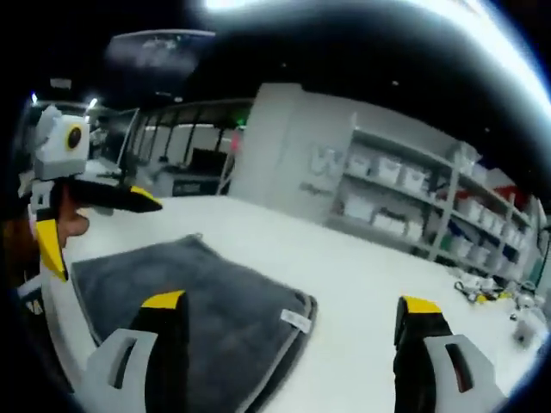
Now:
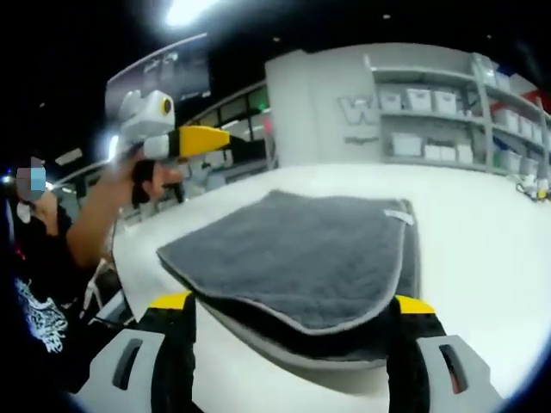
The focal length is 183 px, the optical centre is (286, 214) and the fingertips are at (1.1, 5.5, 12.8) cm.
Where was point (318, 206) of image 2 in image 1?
[223, 280]
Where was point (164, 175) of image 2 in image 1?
[72, 213]
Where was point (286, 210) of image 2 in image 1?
[192, 271]
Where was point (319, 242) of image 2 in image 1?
[200, 329]
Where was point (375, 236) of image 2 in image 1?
[253, 347]
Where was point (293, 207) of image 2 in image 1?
[199, 270]
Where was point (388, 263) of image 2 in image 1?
[250, 381]
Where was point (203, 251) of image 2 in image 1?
[106, 291]
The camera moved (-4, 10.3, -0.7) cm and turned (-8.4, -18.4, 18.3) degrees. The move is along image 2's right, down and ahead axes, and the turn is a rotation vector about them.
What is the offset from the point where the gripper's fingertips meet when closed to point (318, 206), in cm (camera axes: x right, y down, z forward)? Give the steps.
Same point in image 1: (223, 280)
Lens distortion: too large to triangulate
Depth ≈ 35.1 cm
Right of the camera ≈ 6.3 cm
Down from the camera ≈ -1.5 cm
From the fingertips = (right, down, depth) − fingertips = (6.3, -1.5, 35.1) − (1.1, 5.5, 12.8) = (5.2, -7.0, 22.3) cm
If I closed now, would that point be between the fingertips? no
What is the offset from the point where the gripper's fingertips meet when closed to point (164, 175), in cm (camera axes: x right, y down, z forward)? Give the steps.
Same point in image 1: (72, 213)
Lens distortion: too large to triangulate
Depth ≈ 20.9 cm
Right of the camera ≈ -16.9 cm
Down from the camera ≈ -5.5 cm
From the fingertips = (right, down, depth) − fingertips = (-16.9, -5.5, 20.9) − (1.1, 5.5, 12.8) = (-18.0, -11.0, 8.1) cm
If I closed now, would that point be between the fingertips? no
